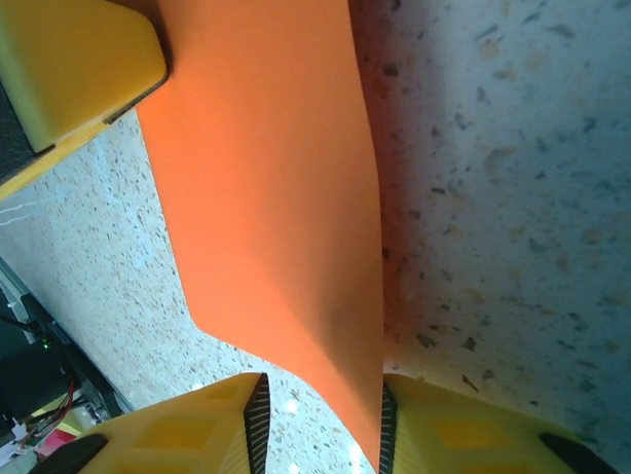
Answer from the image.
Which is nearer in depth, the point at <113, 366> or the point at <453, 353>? The point at <453, 353>.
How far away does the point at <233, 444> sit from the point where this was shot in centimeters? 6.0 cm.
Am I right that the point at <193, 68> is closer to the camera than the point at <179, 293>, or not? Yep.
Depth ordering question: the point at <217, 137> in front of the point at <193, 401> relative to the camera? Nope.
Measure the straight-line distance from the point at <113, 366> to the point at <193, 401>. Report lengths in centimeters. 28.8 cm.
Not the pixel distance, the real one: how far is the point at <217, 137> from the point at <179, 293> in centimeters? 8.6 cm.
